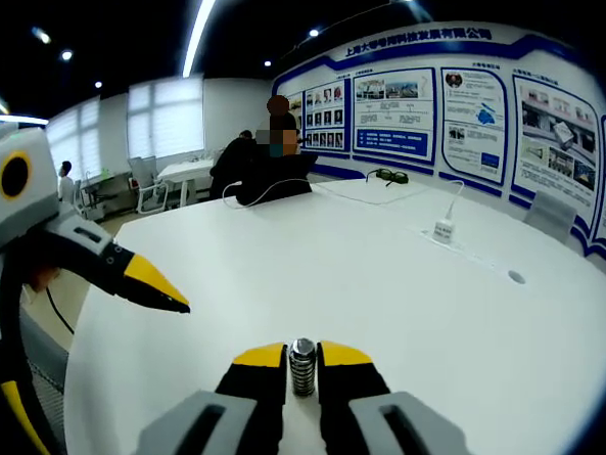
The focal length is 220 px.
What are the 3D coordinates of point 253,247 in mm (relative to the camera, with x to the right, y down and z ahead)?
(-76, 31, 327)

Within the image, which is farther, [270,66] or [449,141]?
[270,66]

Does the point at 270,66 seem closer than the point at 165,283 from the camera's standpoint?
No

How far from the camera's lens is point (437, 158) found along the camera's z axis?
5.774 ft

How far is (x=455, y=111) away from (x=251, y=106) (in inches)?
159.11

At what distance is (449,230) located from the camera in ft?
1.047

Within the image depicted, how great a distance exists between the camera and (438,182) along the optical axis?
1827 millimetres

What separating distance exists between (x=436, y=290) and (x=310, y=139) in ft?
11.875

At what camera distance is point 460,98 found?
1315 millimetres

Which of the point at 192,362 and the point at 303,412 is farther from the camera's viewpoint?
the point at 192,362

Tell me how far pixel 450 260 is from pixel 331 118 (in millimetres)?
3116

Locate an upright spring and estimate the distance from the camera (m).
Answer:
(301, 366), 0.098 m

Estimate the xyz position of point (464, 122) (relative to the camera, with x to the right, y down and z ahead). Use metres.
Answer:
(1.470, -1.000, 1.378)

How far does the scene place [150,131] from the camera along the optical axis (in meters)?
3.231

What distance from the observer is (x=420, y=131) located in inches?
72.02

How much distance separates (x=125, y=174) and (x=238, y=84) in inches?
119.58

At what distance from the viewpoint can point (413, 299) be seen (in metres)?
0.210

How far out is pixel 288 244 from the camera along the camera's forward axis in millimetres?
336
